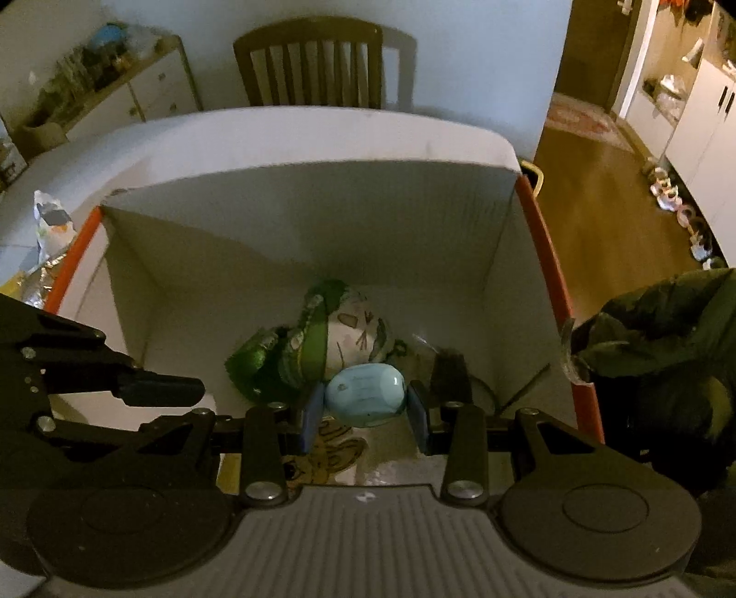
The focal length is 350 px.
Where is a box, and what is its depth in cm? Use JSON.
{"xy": [303, 216], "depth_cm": 20.5}
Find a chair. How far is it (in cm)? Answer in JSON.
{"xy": [313, 65], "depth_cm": 86.3}
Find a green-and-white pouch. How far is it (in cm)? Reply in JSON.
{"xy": [342, 338], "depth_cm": 19.5}
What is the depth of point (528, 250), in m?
0.162
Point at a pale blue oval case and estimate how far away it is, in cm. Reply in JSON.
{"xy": [365, 401], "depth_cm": 13.2}
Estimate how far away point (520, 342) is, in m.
0.175
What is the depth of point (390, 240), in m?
0.220
